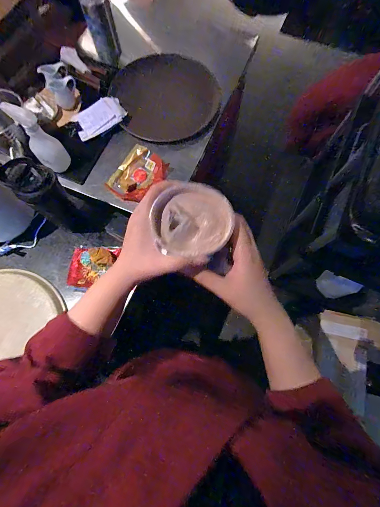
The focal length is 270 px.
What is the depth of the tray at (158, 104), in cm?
82.6
